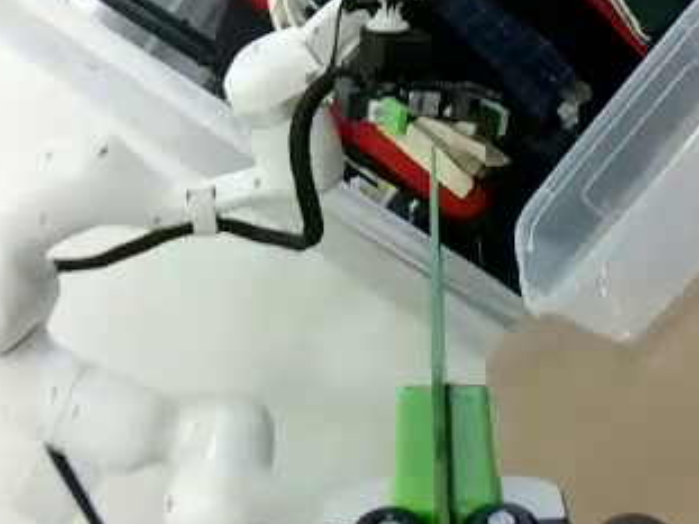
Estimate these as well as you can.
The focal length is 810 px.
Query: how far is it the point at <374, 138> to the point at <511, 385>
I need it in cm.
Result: Straight line: 126.2 centimetres.
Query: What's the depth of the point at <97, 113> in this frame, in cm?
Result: It's 183.5 centimetres away.
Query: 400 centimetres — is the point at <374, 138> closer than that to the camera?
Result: yes
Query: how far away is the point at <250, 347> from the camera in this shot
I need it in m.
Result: Close to 2.068 metres.
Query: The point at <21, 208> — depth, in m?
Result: Around 0.820 metres.
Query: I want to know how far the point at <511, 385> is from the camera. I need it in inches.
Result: Roughly 35.1 inches.
